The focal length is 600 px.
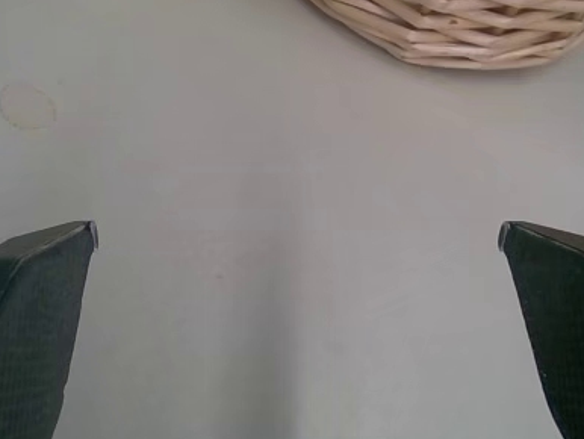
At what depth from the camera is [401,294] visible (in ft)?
0.671

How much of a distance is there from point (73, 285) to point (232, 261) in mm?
101

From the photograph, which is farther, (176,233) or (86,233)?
(176,233)

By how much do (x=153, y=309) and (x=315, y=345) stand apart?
5.0 centimetres

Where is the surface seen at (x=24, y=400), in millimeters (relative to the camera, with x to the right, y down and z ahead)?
(-32, 22, 71)

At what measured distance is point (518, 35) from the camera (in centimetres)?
24.6

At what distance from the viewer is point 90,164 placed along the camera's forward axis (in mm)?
193

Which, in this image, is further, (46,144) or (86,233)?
(46,144)

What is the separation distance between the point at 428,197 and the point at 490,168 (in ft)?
0.125

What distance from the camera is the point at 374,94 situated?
9.88 inches

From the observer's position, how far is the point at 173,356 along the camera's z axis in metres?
0.170

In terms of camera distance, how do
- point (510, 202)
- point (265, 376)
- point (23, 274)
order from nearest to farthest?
point (23, 274)
point (265, 376)
point (510, 202)

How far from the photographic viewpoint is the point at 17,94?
19.9cm

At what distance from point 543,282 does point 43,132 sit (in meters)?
0.163

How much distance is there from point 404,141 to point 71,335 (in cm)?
17.8

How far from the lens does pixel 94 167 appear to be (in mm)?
193

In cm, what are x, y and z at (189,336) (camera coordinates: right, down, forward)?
(-3.0, 3.4, 17.4)

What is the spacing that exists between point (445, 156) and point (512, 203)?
3.2cm

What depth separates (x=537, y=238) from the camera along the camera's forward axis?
0.311 feet

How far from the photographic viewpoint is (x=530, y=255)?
0.319 feet

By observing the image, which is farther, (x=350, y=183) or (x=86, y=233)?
(x=350, y=183)

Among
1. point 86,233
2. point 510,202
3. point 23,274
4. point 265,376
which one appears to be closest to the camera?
point 23,274

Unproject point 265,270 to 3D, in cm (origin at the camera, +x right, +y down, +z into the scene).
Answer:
(-0.9, 1.6, 19.4)
